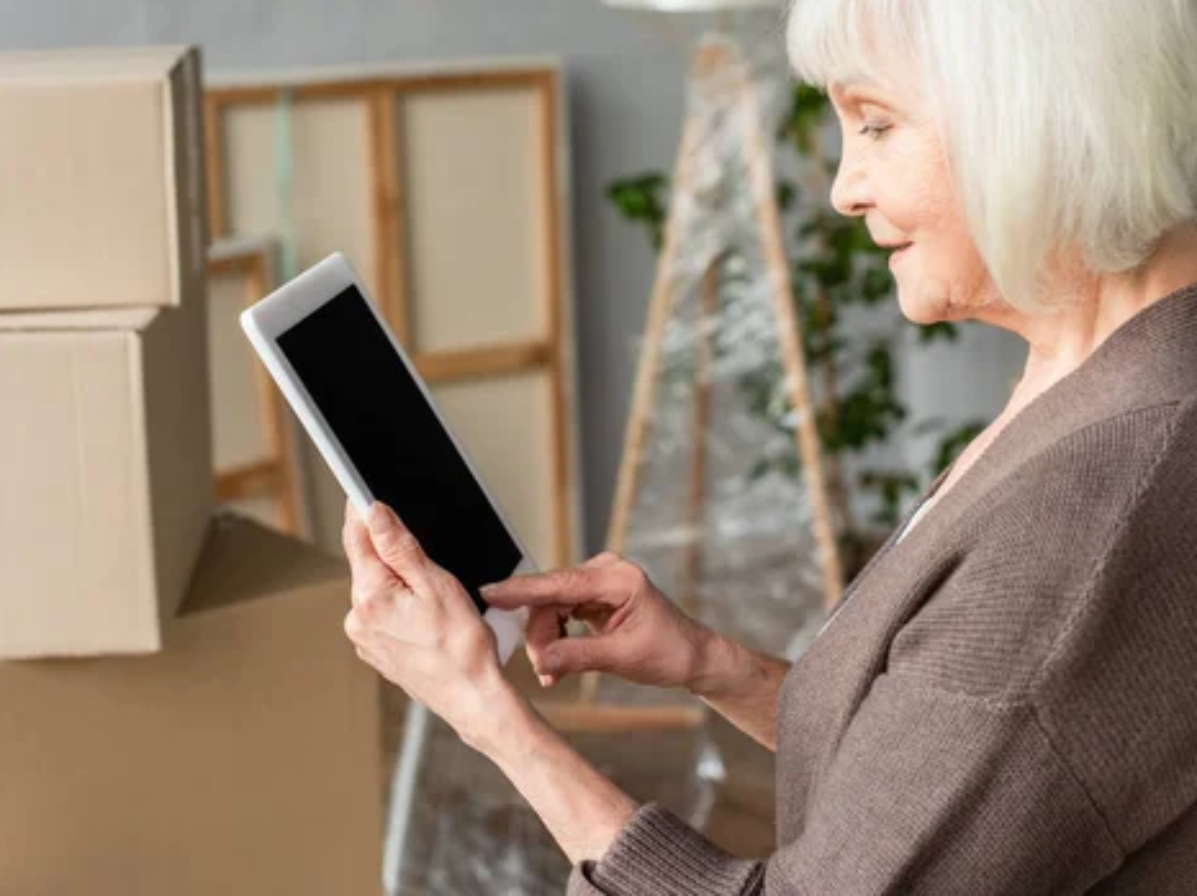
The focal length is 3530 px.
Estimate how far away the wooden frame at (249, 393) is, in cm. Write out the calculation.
Edge pixels: (238, 239), (271, 527)
True span ≈ 35.8 cm
Span in pixels = √((271 - 238)² + (527 - 239)²) = 290 px
Depth = focal length · true span / span in pixels = 3530 · 35.8 / 290 = 435.8 cm
